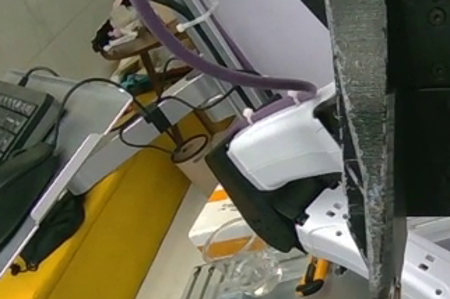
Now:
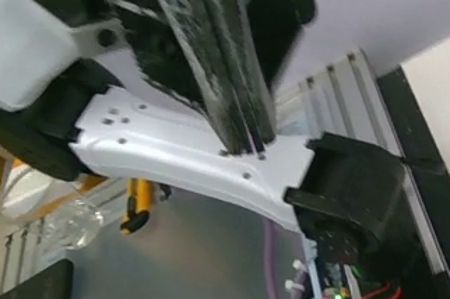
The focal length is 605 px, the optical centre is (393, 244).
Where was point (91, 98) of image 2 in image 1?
[322, 190]
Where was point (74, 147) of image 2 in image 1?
[298, 228]
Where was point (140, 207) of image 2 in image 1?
[317, 275]
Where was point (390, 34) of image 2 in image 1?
out of view
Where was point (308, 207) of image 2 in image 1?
out of view
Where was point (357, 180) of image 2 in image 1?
out of view
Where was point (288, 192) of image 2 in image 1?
out of view
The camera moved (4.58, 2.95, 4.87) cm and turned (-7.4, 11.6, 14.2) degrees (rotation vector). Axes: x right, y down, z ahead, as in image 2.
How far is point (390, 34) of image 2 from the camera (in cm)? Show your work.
In image 1: out of view, so can't triangulate
Depth ~ 72.7 cm
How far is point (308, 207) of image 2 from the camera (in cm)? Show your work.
In image 1: out of view, so can't triangulate
Depth ~ 44.1 cm
